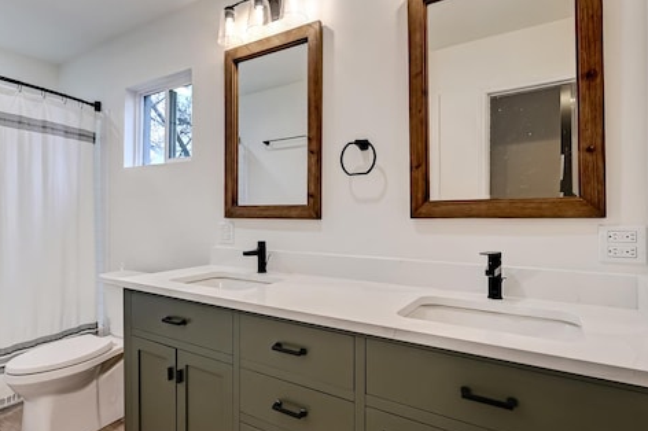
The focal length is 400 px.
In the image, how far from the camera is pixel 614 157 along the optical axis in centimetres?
127

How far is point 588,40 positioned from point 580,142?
303mm

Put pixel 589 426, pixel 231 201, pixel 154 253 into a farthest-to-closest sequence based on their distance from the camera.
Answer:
pixel 154 253, pixel 231 201, pixel 589 426

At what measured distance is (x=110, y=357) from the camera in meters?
2.02

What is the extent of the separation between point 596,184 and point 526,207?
196mm

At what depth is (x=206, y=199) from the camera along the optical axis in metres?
2.18

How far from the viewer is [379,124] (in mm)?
1662

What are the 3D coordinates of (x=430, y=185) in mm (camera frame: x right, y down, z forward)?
(396, -106, 1544)

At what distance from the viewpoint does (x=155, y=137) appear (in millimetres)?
2619

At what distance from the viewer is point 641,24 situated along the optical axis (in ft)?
4.08

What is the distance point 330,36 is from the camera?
1806 mm

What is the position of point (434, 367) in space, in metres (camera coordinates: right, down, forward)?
(0.26, 0.36, 0.94)

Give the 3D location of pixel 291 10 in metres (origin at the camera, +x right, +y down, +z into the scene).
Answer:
(-0.15, -0.92, 1.88)

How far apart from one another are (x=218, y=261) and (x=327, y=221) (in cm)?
68

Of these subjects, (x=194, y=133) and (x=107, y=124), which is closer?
(x=194, y=133)

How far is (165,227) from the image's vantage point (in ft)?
7.76

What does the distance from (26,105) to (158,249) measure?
121 centimetres

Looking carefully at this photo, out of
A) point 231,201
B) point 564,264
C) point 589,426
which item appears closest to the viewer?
point 589,426

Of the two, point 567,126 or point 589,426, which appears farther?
point 567,126

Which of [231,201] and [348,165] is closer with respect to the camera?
[348,165]

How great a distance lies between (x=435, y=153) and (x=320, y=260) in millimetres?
650

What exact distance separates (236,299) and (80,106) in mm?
2189

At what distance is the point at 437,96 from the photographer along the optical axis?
1.55 m
